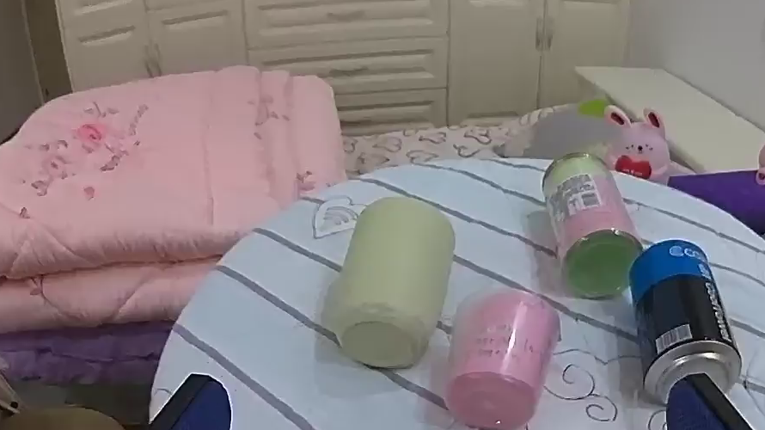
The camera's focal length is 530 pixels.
If you stood behind the lens, would the small pink cup seen at x=506, y=334 be on your right compared to the pale green cup seen at x=382, y=306?
yes

If air were blown at the small pink cup seen at x=506, y=334 from the outside inward toward the photo's middle, which way would the small pink cup seen at x=506, y=334 be pushed, left or right?
left

